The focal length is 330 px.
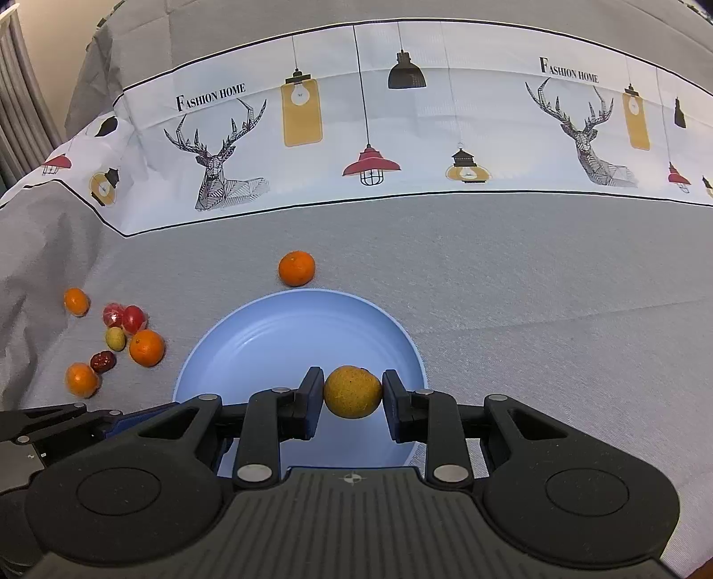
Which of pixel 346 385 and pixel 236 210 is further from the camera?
pixel 236 210

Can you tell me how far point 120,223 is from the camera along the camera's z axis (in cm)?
44.9

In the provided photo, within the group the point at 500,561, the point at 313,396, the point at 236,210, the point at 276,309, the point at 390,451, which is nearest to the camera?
the point at 500,561

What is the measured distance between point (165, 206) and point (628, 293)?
663 mm

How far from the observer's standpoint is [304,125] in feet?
1.510

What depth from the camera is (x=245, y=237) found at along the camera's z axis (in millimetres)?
402

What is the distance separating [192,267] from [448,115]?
421mm

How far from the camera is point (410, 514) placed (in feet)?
0.154

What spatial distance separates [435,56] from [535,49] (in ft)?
0.595

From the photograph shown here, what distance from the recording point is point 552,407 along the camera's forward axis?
0.218m

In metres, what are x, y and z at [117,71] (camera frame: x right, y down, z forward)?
(-0.437, -0.422, 0.386)

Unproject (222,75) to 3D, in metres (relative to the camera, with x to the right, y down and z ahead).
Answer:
(-0.219, -0.371, 0.430)

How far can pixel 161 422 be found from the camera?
0.073 meters

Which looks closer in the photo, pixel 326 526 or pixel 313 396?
pixel 326 526

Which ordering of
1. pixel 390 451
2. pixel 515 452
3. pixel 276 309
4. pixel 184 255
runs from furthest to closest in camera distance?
pixel 184 255, pixel 276 309, pixel 390 451, pixel 515 452

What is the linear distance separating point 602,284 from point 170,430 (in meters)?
0.380

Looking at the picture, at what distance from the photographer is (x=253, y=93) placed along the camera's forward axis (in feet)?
1.475

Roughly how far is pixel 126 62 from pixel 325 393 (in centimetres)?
66.6

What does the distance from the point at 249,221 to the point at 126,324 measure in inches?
8.25

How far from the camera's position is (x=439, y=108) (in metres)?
0.433

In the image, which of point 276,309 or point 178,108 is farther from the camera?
point 178,108

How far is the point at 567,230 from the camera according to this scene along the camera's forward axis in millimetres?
340

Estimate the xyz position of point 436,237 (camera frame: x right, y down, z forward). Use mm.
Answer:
(91, -68, 355)
